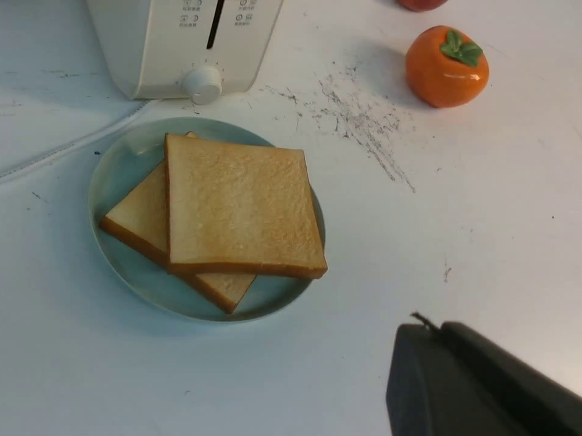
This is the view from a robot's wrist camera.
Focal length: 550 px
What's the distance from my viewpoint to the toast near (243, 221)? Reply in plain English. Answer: In this image, the depth of the toast near (243, 221) is roughly 40.1 centimeters.
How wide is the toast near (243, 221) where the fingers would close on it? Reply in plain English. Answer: The toast near (243, 221) is roughly 11.5 centimeters across.
